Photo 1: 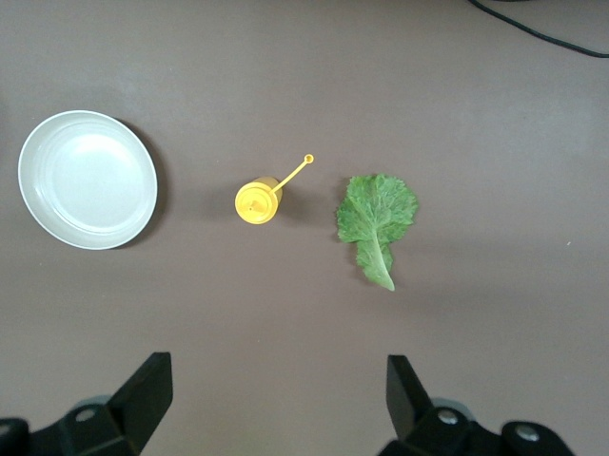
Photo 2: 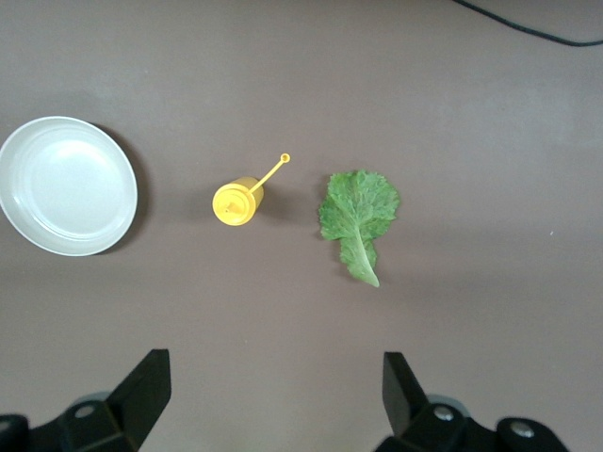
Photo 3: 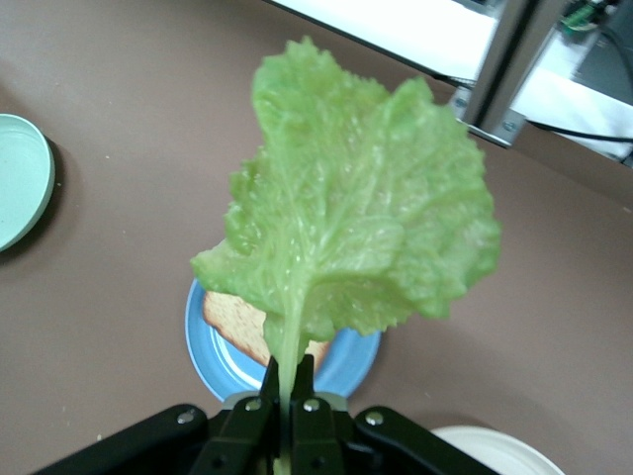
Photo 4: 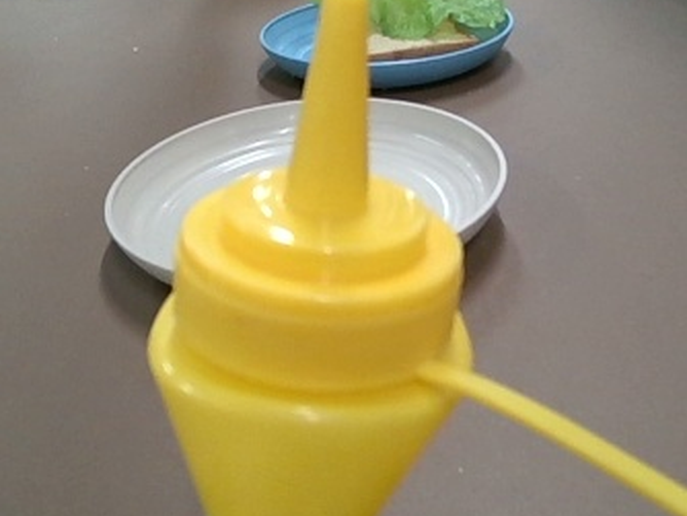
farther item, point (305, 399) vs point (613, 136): point (613, 136)
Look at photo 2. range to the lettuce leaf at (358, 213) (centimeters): 53.1
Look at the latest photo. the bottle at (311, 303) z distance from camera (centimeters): 8.7
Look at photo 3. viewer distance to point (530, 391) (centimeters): 34.8
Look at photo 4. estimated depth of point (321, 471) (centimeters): 9.3
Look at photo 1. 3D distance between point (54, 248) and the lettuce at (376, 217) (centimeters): 49.7
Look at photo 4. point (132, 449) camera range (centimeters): 28.4
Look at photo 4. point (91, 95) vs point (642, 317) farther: point (91, 95)
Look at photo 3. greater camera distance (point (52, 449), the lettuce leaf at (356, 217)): point (52, 449)
